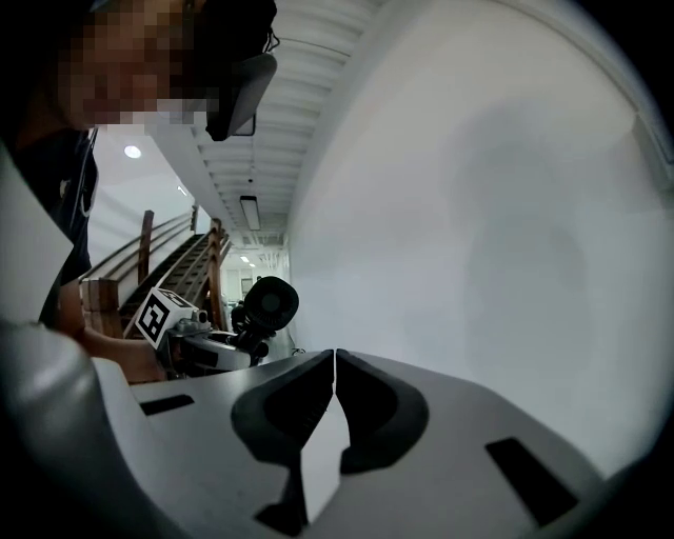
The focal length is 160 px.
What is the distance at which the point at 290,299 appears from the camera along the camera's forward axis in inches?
7.77

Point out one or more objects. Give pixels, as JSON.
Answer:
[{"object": "hair dryer", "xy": [271, 302]}, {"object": "wooden staircase", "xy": [158, 263]}]
